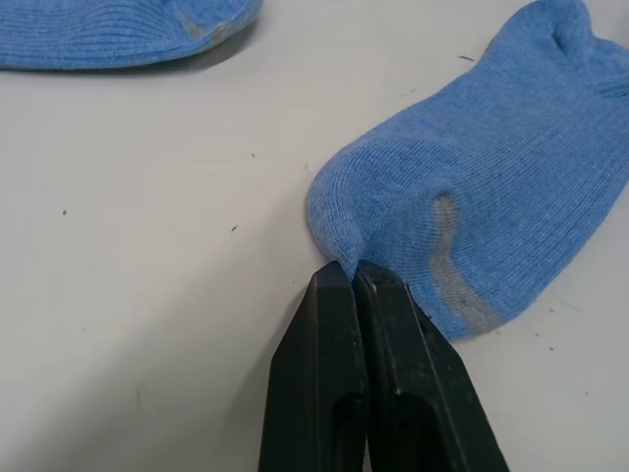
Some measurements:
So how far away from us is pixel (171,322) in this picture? Its depth is about 3.5 inches.
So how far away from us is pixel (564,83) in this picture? Its depth is about 6.6 inches.
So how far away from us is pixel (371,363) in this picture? Its depth is about 2.6 inches.
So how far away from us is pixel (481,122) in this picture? Its depth is about 5.4 inches.
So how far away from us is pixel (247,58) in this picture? Its depth is about 6.0 inches.
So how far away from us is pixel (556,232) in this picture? Its depth is about 4.5 inches.
